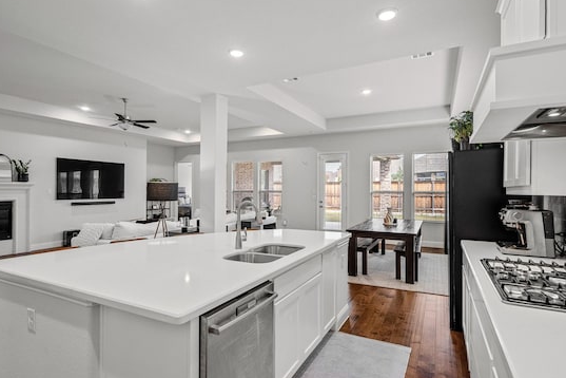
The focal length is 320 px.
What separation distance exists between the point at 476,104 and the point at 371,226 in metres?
3.78

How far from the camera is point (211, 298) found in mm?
1246

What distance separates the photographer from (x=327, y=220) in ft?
26.0

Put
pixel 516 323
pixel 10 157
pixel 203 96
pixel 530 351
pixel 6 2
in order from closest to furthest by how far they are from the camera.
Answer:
1. pixel 530 351
2. pixel 516 323
3. pixel 6 2
4. pixel 203 96
5. pixel 10 157

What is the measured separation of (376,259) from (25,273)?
5044 millimetres

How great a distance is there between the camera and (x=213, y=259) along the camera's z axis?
6.41 ft

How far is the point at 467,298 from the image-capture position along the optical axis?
84.9 inches

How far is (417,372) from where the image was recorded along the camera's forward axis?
2189 millimetres

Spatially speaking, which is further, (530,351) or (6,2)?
(6,2)

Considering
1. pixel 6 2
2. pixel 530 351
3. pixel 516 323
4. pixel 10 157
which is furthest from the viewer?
pixel 10 157

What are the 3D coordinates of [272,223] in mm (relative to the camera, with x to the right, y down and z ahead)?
(-250, 821, 7508)

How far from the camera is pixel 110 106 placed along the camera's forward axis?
603 centimetres

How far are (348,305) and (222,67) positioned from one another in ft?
9.67

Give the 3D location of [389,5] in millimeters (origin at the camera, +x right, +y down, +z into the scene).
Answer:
(816, -1399, 2448)

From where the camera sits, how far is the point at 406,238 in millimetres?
4131

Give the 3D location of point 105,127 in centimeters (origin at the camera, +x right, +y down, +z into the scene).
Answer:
(-397, -137, 707)

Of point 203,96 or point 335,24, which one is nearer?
point 335,24

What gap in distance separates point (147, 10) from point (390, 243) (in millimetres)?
6440

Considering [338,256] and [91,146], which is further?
[91,146]

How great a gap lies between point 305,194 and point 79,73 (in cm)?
540

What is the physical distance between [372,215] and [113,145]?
6.51 meters

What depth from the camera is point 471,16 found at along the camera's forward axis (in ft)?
8.50

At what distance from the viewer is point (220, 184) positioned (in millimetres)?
4631
